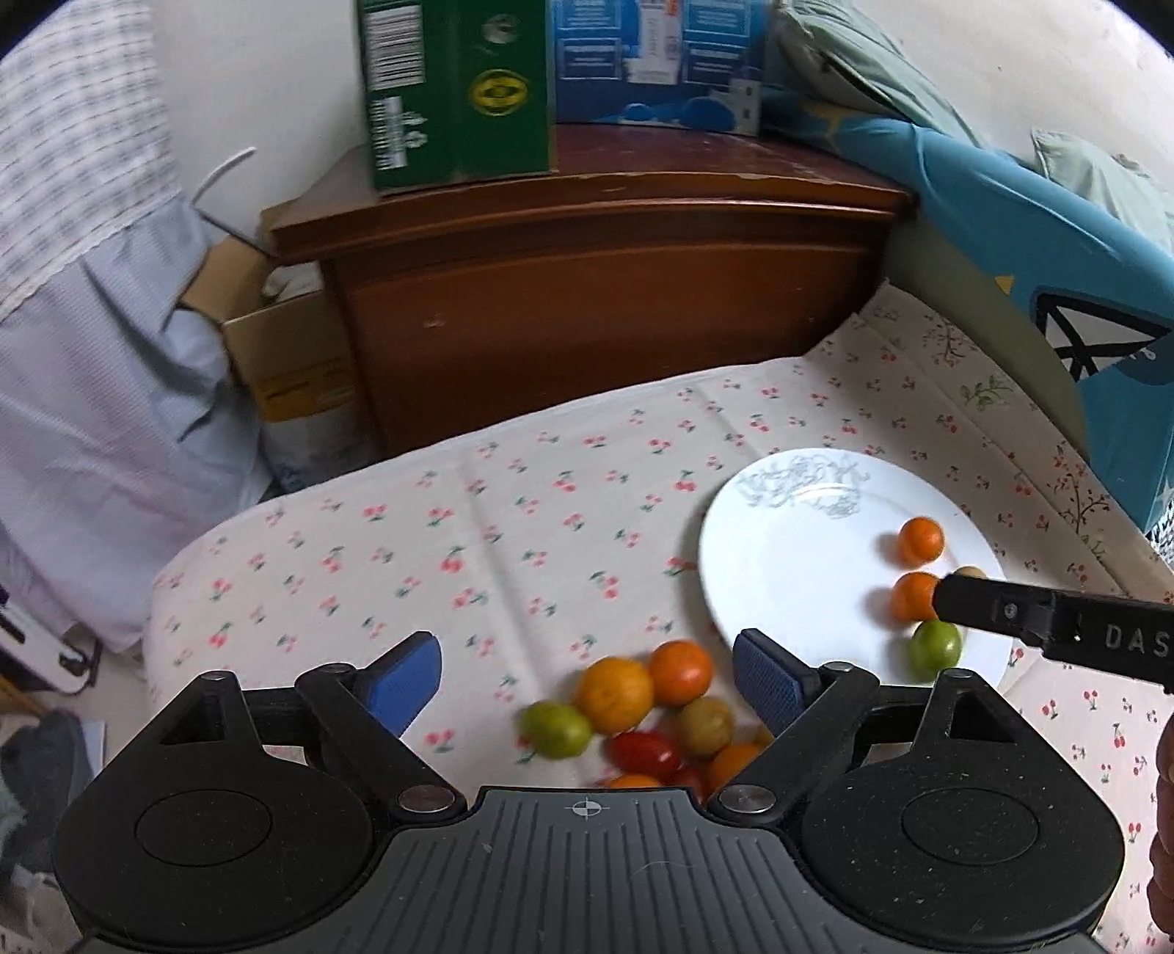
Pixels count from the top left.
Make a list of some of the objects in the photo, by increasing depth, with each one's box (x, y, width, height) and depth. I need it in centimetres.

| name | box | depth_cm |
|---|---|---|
| orange fruit | [707, 743, 57, 50] | 21.0 |
| red fruit | [666, 767, 41, 36] | 21.4 |
| red fruit | [605, 730, 77, 52] | 22.3 |
| green fruit | [677, 696, 57, 62] | 22.4 |
| green fruit | [521, 701, 72, 59] | 22.8 |
| orange fruit | [573, 657, 81, 78] | 23.2 |
| green fruit | [908, 620, 54, 60] | 23.7 |
| orange fruit | [648, 640, 66, 67] | 24.3 |
| green box | [356, 0, 196, 192] | 24.7 |
| orange fruit | [890, 572, 48, 51] | 26.1 |
| orange fruit | [897, 517, 47, 50] | 28.6 |
| white plate | [699, 448, 311, 239] | 31.2 |
| brown wooden cabinet | [272, 125, 640, 329] | 36.8 |
| blue box | [553, 0, 217, 136] | 42.5 |
| cardboard box | [181, 237, 195, 255] | 47.5 |

